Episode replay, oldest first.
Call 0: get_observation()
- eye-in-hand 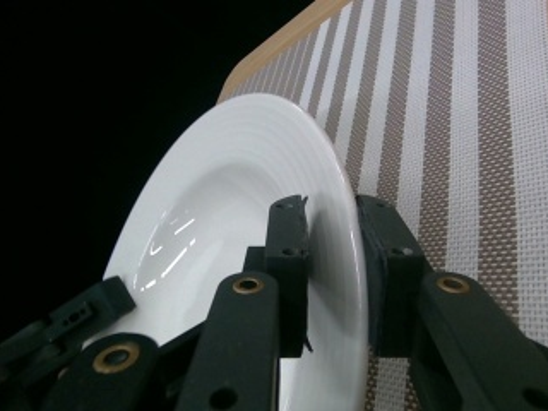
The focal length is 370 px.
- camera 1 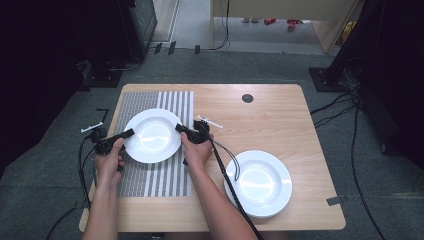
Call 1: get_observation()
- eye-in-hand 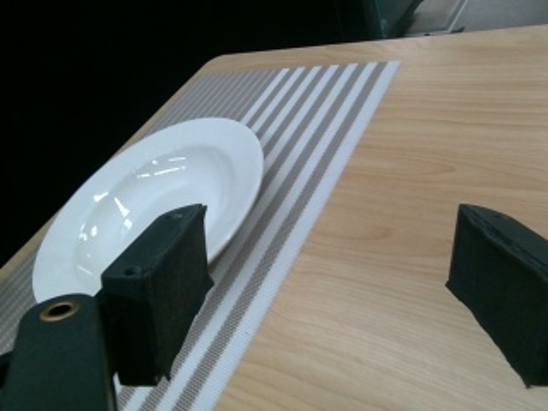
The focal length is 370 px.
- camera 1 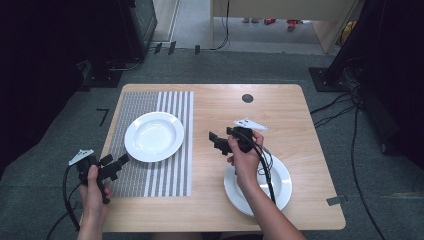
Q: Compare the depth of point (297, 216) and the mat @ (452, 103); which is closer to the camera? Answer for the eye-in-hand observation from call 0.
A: point (297, 216)
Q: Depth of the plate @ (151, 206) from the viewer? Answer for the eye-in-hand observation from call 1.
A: approximately 35.8 centimeters
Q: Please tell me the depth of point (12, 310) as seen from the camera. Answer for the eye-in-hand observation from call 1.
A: approximately 35.9 centimeters
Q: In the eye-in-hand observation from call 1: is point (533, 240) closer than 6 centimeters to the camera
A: no
